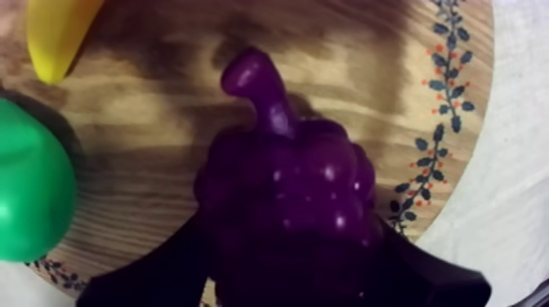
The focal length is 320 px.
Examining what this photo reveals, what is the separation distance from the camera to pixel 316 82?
0.134 m

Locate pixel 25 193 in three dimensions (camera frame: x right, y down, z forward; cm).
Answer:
(-9.6, 1.5, 9.3)

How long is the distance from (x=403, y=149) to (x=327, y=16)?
0.234 feet

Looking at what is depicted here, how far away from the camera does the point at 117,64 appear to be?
0.125 meters

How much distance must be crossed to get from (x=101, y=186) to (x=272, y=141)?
0.108 meters

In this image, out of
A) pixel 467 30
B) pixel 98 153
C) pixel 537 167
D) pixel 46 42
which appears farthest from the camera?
pixel 537 167

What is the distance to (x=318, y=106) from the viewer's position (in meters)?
0.138

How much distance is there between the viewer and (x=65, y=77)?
0.124m

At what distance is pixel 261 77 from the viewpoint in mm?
91

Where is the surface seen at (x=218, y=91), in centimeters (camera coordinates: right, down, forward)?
(-2.4, -2.8, 13.3)

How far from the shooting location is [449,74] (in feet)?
0.412

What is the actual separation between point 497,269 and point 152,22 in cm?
29.6

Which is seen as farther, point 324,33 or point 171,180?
point 171,180

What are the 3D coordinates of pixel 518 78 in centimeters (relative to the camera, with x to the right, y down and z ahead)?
(14.0, -4.4, 13.7)

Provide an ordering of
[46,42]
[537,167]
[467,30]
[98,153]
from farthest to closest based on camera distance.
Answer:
[537,167], [98,153], [467,30], [46,42]

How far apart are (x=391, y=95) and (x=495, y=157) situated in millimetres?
89

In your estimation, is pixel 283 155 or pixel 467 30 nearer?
pixel 283 155

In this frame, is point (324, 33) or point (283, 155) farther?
point (324, 33)

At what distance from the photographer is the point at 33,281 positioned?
184 mm

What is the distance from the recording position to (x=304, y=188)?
0.092m

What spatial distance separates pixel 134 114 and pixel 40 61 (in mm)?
52

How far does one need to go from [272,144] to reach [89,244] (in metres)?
0.144

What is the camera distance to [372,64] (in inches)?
5.07
